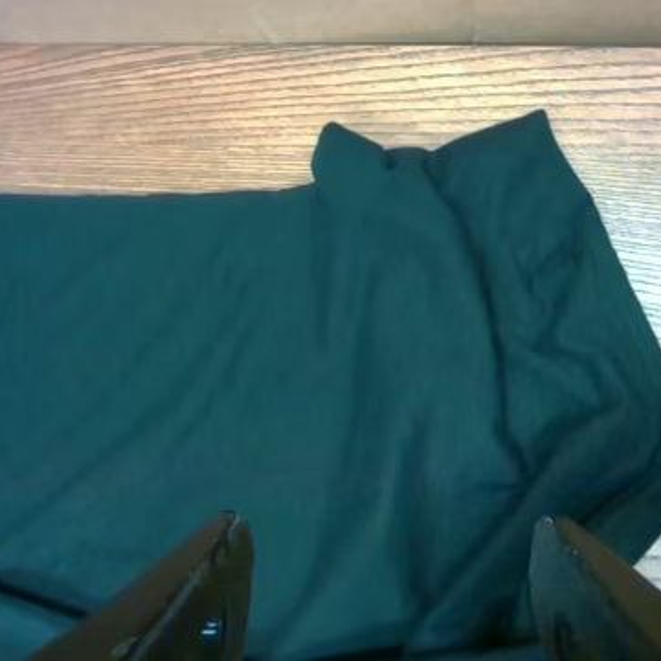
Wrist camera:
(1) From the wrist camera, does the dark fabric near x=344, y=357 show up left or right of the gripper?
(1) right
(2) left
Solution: 2
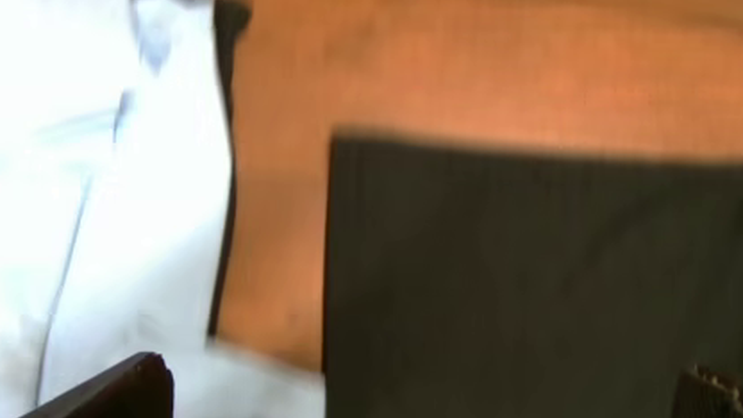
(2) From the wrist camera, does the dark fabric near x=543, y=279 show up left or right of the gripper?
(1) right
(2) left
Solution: 1
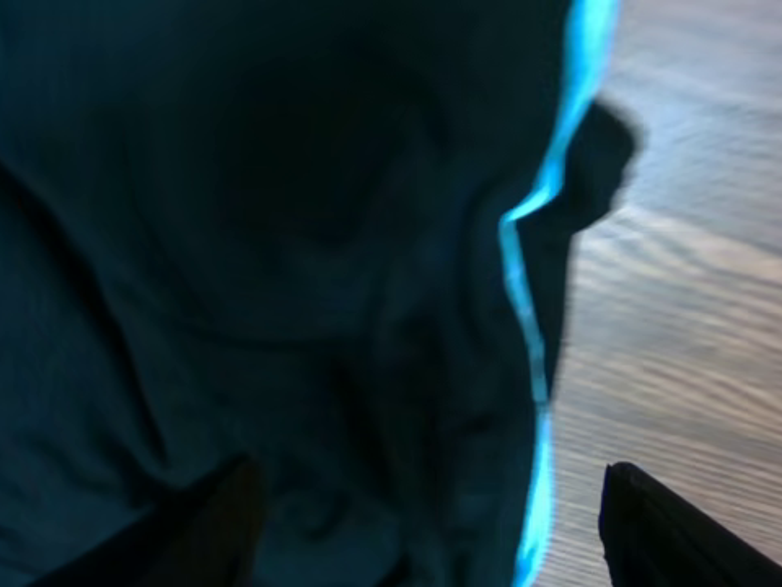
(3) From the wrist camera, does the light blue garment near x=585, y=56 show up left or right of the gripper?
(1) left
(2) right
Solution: 2
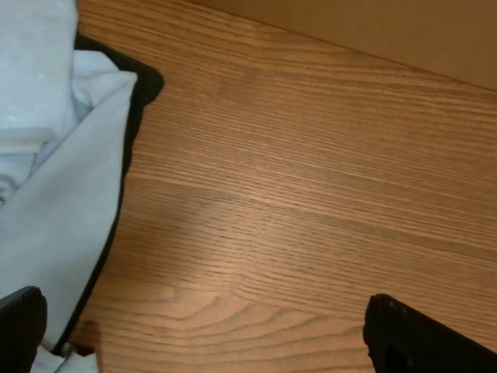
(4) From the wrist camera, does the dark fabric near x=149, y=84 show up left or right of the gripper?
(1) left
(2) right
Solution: 1
